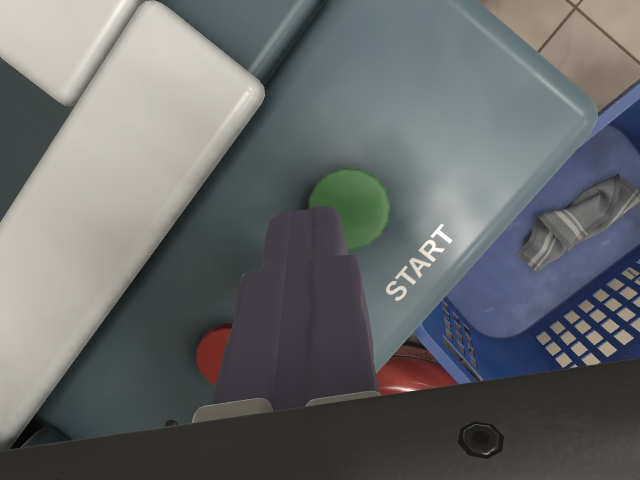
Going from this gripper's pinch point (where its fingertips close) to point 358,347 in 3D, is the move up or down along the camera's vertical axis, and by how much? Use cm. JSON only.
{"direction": "down", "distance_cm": 1.9}

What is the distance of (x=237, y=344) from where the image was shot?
0.100 m

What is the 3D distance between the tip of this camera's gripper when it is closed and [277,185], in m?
0.036

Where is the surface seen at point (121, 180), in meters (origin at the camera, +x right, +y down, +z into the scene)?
(-0.064, -0.019, 0.167)

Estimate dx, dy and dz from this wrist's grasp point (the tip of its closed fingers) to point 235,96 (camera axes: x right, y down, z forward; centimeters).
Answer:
(-2.3, -4.4, 0.7)

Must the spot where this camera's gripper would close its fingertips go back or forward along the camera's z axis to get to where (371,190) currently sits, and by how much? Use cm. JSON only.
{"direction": "forward", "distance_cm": 2.1}

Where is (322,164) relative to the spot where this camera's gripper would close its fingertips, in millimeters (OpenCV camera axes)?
(4, -26, 27)

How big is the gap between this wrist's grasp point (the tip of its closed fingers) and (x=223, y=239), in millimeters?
46

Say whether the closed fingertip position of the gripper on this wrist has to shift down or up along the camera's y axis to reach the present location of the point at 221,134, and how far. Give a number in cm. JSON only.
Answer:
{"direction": "up", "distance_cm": 3.3}

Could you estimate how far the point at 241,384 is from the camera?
9.0cm

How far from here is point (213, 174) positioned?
7.22 inches

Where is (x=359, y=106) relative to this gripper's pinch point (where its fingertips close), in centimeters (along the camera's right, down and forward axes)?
(1.6, -4.4, 2.2)

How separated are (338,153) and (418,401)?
4.94 inches

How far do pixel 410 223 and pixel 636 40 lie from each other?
103.4 centimetres

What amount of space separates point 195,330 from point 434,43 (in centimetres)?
13.1

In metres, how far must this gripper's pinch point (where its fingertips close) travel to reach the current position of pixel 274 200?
0.036

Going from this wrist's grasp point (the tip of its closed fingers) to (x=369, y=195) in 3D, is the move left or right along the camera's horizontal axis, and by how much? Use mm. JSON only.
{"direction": "right", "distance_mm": 20}

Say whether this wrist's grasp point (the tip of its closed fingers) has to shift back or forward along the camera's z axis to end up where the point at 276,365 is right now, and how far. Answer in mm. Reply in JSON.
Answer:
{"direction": "back", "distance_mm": 59}

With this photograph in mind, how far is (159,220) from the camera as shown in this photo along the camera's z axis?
0.170 m

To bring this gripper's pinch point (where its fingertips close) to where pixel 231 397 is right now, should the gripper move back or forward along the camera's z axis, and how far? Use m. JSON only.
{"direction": "back", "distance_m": 0.065}
